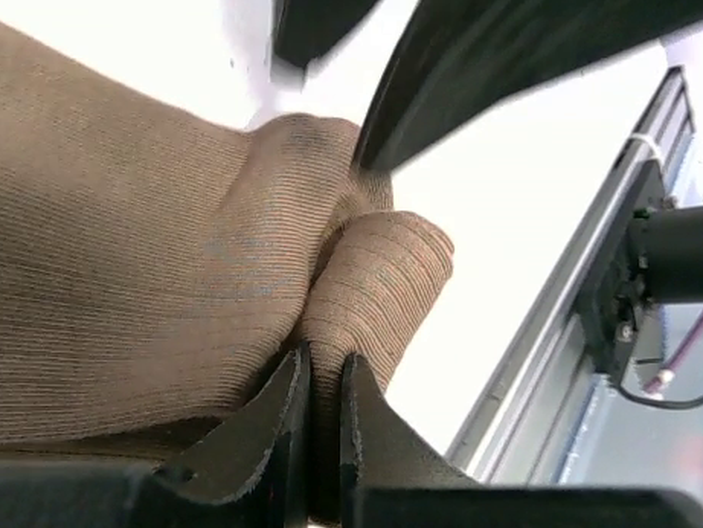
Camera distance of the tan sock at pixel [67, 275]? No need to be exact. 12 centimetres
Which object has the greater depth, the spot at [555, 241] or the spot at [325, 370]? the spot at [555, 241]
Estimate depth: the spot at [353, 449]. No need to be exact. 9 centimetres
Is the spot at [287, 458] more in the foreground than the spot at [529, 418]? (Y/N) Y
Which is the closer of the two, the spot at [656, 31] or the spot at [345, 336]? the spot at [656, 31]
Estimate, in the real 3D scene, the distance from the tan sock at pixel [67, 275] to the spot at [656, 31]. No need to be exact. 12 centimetres
